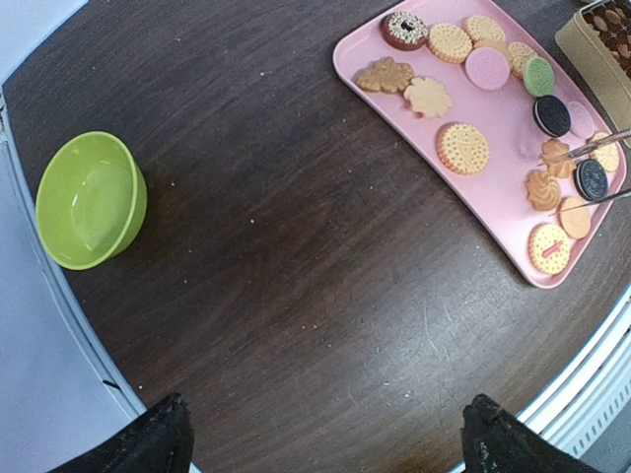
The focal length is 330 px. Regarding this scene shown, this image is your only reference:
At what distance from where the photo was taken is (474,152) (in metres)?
0.263

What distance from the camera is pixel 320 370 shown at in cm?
26.2

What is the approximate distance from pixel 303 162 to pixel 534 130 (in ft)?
0.774

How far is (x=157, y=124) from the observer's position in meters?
0.273

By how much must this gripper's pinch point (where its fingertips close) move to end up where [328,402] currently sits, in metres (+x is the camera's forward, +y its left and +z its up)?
(0.167, -0.003, -0.079)

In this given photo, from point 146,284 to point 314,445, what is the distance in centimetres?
20.5

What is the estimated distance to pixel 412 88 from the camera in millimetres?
264

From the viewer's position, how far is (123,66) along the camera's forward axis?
0.277 meters

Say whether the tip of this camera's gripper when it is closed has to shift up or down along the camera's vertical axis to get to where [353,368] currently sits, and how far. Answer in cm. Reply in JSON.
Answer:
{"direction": "down", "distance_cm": 4.7}

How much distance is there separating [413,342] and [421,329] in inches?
0.50

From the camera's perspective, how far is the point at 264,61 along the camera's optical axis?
27.9 centimetres

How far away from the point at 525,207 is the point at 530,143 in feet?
0.223

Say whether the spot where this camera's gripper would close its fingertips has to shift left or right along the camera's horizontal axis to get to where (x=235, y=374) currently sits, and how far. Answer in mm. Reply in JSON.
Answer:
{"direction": "left", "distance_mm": 77}

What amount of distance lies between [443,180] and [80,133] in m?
0.366

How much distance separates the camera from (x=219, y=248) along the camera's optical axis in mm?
267

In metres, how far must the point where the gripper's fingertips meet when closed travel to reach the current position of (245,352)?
0.185

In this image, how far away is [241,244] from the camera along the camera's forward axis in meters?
0.267

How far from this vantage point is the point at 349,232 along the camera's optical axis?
0.270m

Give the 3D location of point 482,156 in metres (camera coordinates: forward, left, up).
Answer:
(0.263, -0.139, 0.080)

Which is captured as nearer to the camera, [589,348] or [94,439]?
[94,439]

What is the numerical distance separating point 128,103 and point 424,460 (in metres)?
0.451

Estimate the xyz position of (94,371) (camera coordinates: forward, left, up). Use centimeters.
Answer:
(28.6, 25.2, -13.5)

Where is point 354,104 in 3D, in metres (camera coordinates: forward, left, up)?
(0.277, -0.027, 0.126)

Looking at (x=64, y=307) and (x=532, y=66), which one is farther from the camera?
(x=64, y=307)
